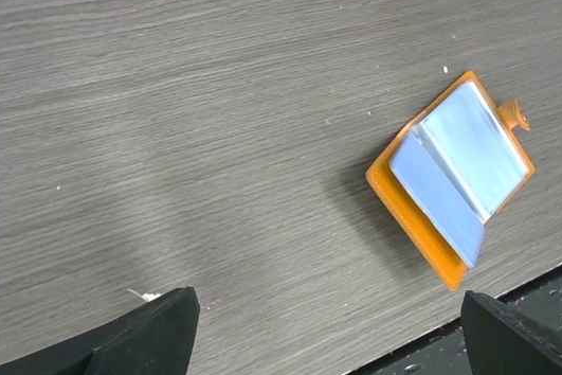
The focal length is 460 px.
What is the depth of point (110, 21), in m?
0.27
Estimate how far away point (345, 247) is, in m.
0.33
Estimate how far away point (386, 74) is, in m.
0.34
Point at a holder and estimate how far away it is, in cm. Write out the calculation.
Location: (449, 178)
Endpoints: (402, 128), (499, 209)
Apparent span = √((499 − 402)² + (209 − 128)²) = 126 px
Real span ≈ 10.3 cm
Distance from the camera = focal length × real span / apparent span = 460 × 10.3 / 126 = 37.6 cm
